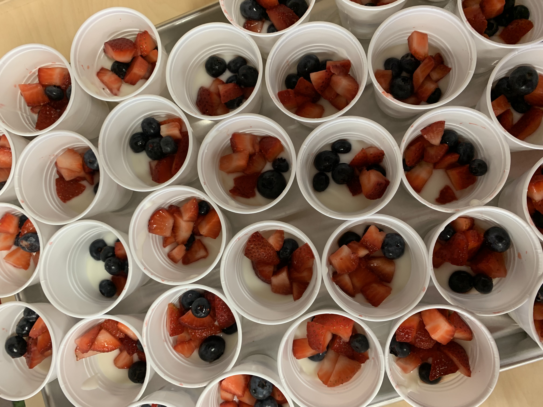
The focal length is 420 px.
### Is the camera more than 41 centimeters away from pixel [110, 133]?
No.

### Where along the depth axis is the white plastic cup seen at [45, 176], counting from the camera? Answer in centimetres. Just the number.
33.2

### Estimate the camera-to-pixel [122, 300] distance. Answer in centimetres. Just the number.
33.8

